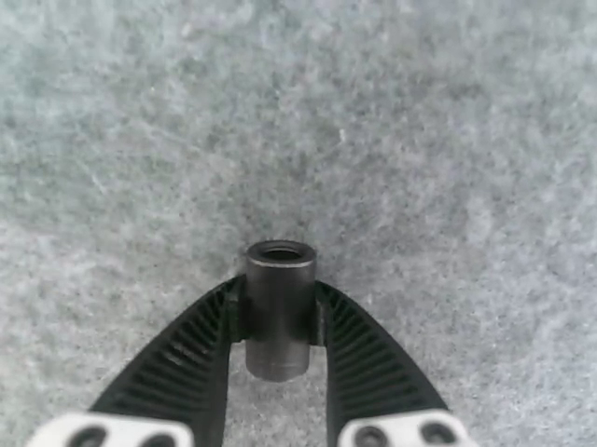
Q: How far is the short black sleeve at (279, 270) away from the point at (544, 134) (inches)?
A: about 3.3 inches
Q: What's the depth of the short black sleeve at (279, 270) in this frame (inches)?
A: about 4.2 inches
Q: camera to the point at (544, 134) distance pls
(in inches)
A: about 4.7 inches
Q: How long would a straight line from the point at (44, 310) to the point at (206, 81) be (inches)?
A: about 3.2 inches
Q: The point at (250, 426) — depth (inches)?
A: about 5.3 inches
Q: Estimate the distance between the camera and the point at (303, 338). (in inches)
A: about 4.4 inches
